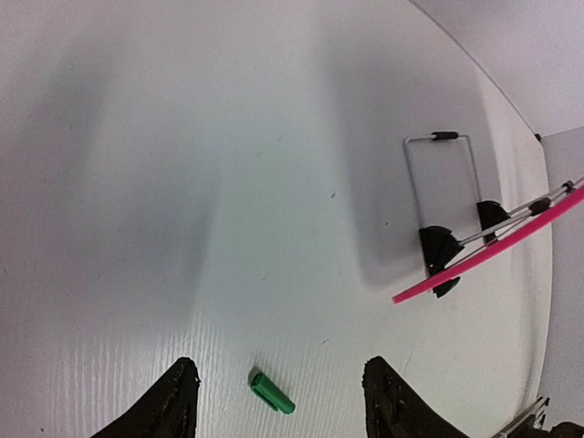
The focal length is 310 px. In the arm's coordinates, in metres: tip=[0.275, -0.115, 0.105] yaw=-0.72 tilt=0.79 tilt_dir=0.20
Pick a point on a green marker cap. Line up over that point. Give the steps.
Green marker cap: pixel (265, 388)
Going straight down, the gripper lands at: (195, 317)
Offset right in the picture ≈ 0.044 m
Offset up in the picture ≈ -0.053 m
Picture right, in the arm's axes = (cos(yaw), sin(yaw)) = (cos(-0.72), sin(-0.72)) = (0.752, -0.659)
Picture up, in the arm's axes = (-sin(yaw), cos(yaw)) = (0.659, 0.752)
Move = offset right · picture right + offset up · picture up = 0.044 · (0.752, -0.659) + (-0.053) · (0.659, 0.752) = (-0.002, -0.069) m
New position = tip + move = (0.275, -0.115) + (-0.002, -0.069) = (0.273, -0.184) m
Distance to move = √((-0.002)² + (-0.069)²) = 0.069 m
Lined up to begin with (within 0.02 m)? 0.069 ≥ 0.02, so no
